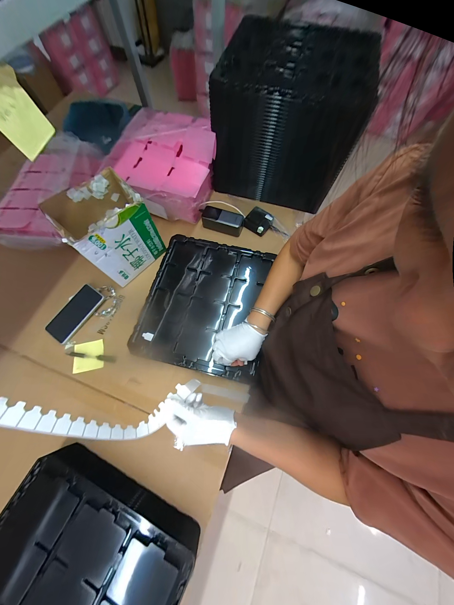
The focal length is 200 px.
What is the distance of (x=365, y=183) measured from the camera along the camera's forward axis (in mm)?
250

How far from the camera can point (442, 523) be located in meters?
0.183

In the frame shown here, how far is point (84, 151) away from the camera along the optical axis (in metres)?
0.679

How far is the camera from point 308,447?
0.342 m

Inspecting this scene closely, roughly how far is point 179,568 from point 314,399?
0.380m

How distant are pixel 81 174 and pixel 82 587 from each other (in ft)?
3.201

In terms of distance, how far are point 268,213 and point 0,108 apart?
594 millimetres

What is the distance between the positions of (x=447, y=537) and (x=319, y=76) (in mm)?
789

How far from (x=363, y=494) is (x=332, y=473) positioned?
5.1 centimetres

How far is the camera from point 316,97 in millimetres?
437

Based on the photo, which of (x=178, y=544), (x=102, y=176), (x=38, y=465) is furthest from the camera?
(x=102, y=176)

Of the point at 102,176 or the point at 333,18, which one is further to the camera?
the point at 333,18

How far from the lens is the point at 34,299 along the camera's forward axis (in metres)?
0.594

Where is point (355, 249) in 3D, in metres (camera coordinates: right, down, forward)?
(0.163, -0.067, 0.251)

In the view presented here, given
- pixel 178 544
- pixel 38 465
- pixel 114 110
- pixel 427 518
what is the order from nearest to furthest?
pixel 427 518 → pixel 178 544 → pixel 38 465 → pixel 114 110

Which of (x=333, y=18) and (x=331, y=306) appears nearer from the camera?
(x=331, y=306)

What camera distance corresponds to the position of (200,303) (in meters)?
0.560

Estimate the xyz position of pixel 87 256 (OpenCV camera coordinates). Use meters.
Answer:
(-0.316, -0.104, 0.448)

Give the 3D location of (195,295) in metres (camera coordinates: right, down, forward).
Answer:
(-0.088, -0.019, 0.557)

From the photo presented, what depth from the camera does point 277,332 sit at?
1.287 ft

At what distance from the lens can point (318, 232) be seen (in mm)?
326

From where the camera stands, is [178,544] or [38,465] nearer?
[178,544]

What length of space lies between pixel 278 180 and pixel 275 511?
5.132ft
